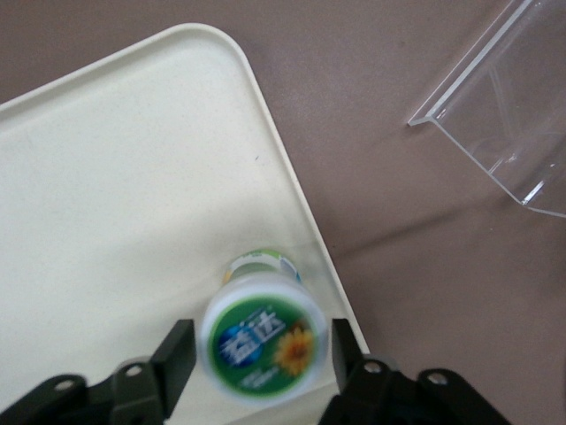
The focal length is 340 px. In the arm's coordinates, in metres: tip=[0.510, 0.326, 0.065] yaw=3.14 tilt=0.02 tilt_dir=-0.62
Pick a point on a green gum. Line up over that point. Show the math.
Green gum: at (261, 348)
Spot straight below the gripper: (265, 330)
Error right in the picture ≈ -0.001 m
Error up in the picture ≈ -0.006 m
Picture right, in the arm's axes = (cos(yaw), sin(yaw)) = (cos(3.14), sin(3.14)) = (-1.000, 0.002)
Picture up, in the arm's axes = (-sin(yaw), cos(yaw)) = (-0.002, -1.000)
Move = error right × picture right + error up × picture up = -0.001 × (-1.000, 0.002) + (-0.006) × (-0.002, -1.000) = (0.001, 0.006) m
Target = tip + move = (0.510, 0.326) + (0.001, 0.006) = (0.511, 0.332) m
Length of the move = √(0.001² + 0.006²) = 0.006 m
Lined up to begin with (within 0.02 m)? 0.006 < 0.02, so yes
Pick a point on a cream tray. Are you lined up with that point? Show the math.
Cream tray: at (133, 204)
Spot straight below the gripper: (265, 330)
Error right in the picture ≈ -0.088 m
Error up in the picture ≈ 0.053 m
Picture right, in the arm's axes = (cos(yaw), sin(yaw)) = (cos(3.14), sin(3.14)) = (-1.000, 0.002)
Picture up, in the arm's axes = (-sin(yaw), cos(yaw)) = (-0.002, -1.000)
Move = error right × picture right + error up × picture up = -0.088 × (-1.000, 0.002) + 0.053 × (-0.002, -1.000) = (0.088, -0.053) m
Target = tip + move = (0.510, 0.326) + (0.088, -0.053) = (0.598, 0.273) m
Length of the move = √(0.088² + (-0.053)²) = 0.103 m
Lined up (within 0.02 m)? 0.103 ≥ 0.02, so no
